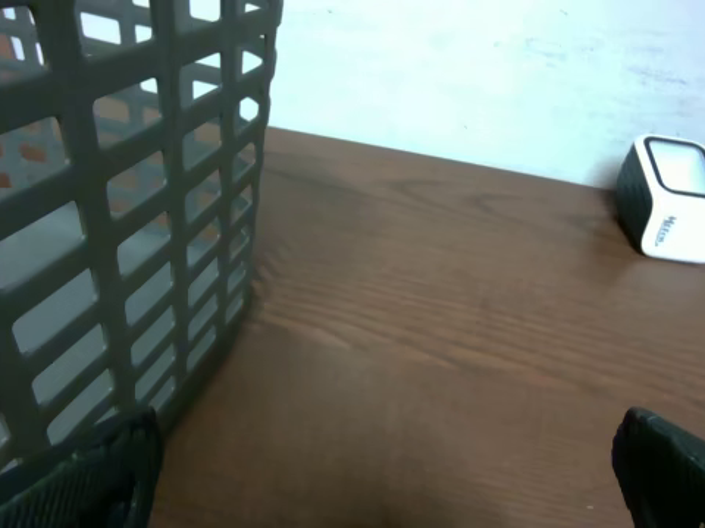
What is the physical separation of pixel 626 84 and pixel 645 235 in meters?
0.18

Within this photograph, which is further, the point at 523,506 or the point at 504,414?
the point at 504,414

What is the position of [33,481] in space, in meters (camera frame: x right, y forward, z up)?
(-0.045, 0.070, -0.031)

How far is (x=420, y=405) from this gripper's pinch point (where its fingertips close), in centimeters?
21.0

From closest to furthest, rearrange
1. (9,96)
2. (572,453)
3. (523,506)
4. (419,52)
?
1. (9,96)
2. (523,506)
3. (572,453)
4. (419,52)

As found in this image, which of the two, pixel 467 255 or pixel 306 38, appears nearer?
pixel 467 255

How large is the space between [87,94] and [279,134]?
496mm

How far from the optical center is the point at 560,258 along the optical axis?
44.0 cm

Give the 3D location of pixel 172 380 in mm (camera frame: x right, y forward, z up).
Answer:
(-87, 236, -56)

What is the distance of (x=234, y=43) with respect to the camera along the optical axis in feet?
0.59

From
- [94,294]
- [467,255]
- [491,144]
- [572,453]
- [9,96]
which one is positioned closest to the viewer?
[9,96]

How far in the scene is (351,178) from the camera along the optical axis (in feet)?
1.74

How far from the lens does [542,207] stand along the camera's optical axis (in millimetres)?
522

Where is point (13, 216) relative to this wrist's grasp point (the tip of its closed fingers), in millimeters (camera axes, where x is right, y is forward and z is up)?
(-83, 19, 45)

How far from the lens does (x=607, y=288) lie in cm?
41.1

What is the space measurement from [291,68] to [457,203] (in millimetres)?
257

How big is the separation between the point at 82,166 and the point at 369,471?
0.20m

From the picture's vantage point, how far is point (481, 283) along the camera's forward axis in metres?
0.40

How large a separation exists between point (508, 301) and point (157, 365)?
271mm

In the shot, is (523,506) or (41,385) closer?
(41,385)

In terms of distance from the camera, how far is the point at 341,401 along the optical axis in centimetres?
29.3

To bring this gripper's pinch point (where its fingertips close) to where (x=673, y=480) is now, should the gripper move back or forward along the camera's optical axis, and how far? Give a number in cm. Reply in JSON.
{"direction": "back", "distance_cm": 2.3}

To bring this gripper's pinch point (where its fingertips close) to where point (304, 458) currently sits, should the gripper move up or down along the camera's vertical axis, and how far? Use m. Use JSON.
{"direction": "down", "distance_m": 0.072}

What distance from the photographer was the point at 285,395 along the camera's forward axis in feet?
0.96

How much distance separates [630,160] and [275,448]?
0.46 metres

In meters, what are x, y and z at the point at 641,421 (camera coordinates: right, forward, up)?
(0.052, 0.082, -0.028)

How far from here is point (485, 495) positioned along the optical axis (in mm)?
252
